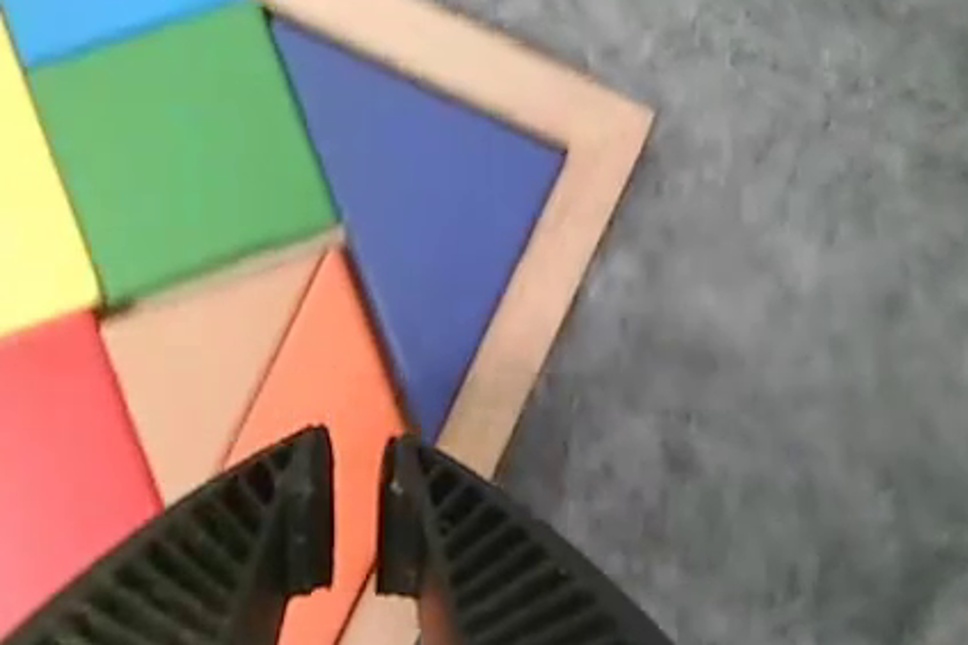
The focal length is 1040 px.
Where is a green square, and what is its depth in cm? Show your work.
Location: (172, 126)
Endpoints: (66, 191), (296, 108)
Apparent span = sqrt((296 - 66)^2 + (191 - 108)^2) = 245 px
True span: about 3.5 cm
Distance from the camera = focal length * true span / apparent span = 1040 * 3.5 / 245 = 14.9 cm
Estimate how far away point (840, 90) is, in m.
0.165
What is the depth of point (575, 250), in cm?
15.2
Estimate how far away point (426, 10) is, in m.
0.156
